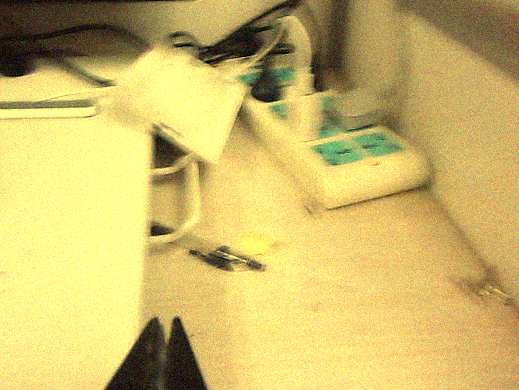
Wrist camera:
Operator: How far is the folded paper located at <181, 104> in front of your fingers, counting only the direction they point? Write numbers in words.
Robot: thirteen inches
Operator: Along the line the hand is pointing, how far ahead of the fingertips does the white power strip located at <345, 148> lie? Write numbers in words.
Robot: twelve inches
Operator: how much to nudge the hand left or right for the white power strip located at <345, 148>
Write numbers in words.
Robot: right five inches
